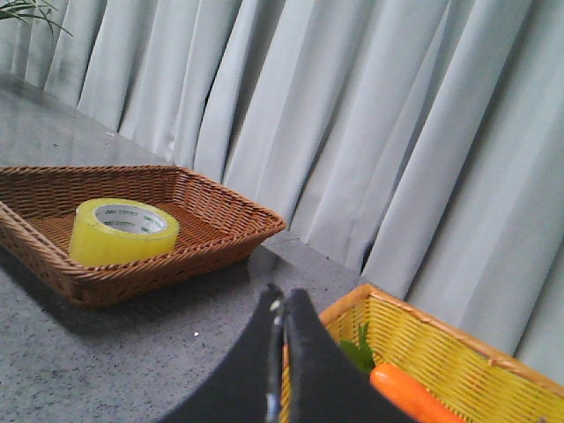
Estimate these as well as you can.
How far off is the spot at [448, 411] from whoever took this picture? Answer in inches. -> 15.3in
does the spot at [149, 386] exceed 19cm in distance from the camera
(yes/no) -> yes
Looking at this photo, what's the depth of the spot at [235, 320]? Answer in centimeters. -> 48.0cm
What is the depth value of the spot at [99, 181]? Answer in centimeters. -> 59.7cm
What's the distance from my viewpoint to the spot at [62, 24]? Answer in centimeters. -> 113.2cm
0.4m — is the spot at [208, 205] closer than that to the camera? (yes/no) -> no
